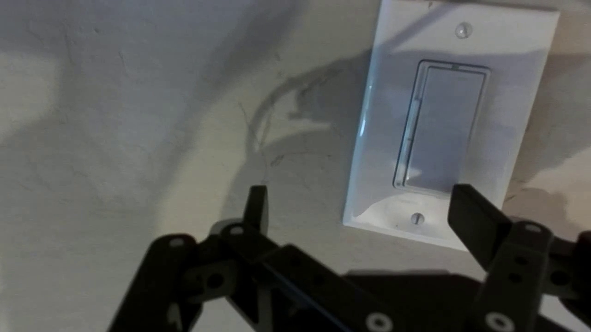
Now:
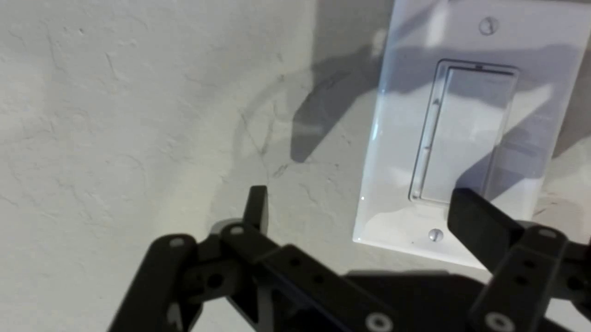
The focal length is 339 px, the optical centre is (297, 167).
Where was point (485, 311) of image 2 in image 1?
on the gripper
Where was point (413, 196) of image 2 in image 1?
[396, 183]
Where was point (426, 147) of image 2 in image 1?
[409, 139]
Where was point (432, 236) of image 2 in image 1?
[414, 219]
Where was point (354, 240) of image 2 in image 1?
[344, 223]
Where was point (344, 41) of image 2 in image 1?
[336, 43]
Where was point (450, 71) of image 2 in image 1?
[430, 70]
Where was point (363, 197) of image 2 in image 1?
[352, 185]
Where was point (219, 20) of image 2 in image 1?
[222, 23]
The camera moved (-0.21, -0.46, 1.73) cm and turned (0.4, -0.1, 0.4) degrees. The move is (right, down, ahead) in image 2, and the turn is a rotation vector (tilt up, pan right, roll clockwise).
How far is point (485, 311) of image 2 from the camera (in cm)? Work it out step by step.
Match in image 1: it moves with the camera, so can't triangulate
Estimated depth ≈ 7.3 cm
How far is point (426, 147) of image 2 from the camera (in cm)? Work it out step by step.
Match in image 1: (409, 139)
Lens distortion: small
With the camera's turn undone = (409, 139) rotated by (-0.4, 0.1, -0.4) degrees = (409, 141)
Parallax in x = 409 − 426 = -17 px
Pixels from centre = 409 − 297 = 112 px
Depth = (focal length × move right − pixels from centre × move ahead) ÷ parallax = (339 × (-0.21) − 112 × 1.73) ÷ (-17) = (-71.19 − 193.76) ÷ (-17) = -264.95 ÷ (-17) = 15.6 cm
